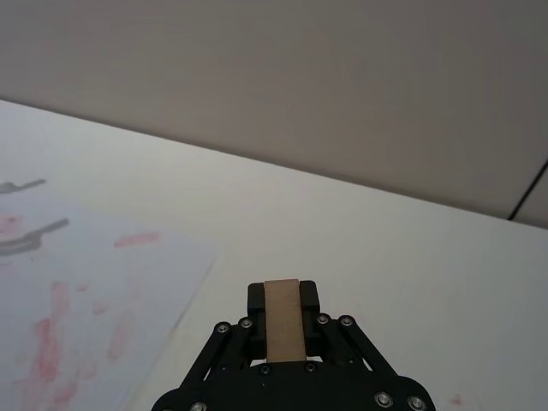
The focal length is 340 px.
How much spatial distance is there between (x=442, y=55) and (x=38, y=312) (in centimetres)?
40.5

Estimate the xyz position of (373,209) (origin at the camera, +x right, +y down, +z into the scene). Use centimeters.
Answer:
(10.7, 0.4, 36.9)

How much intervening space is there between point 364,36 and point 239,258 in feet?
0.782

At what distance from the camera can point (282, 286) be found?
15.8 centimetres

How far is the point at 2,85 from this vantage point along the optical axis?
1.581ft

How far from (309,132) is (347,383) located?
0.320m

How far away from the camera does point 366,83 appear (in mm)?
340

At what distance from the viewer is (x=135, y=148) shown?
0.415m

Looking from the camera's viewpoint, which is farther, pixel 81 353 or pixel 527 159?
pixel 527 159

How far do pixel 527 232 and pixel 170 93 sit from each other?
43.8 centimetres

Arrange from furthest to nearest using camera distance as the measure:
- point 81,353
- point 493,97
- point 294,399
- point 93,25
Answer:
point 93,25, point 493,97, point 81,353, point 294,399

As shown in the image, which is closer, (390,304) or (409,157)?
(390,304)

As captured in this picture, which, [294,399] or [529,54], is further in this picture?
[529,54]

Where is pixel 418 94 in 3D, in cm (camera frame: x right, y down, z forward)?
(14.1, -11.0, 33.2)

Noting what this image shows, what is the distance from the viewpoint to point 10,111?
45.6 cm

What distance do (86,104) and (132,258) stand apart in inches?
10.97

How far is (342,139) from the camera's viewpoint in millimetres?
385

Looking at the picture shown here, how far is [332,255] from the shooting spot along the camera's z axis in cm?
31.8

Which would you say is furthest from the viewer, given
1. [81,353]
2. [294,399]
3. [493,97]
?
[493,97]

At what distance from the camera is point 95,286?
0.276 meters

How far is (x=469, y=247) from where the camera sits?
1.104ft

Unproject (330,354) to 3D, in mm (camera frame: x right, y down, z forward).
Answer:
(21, 57, 128)

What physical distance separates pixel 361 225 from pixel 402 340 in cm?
12.2
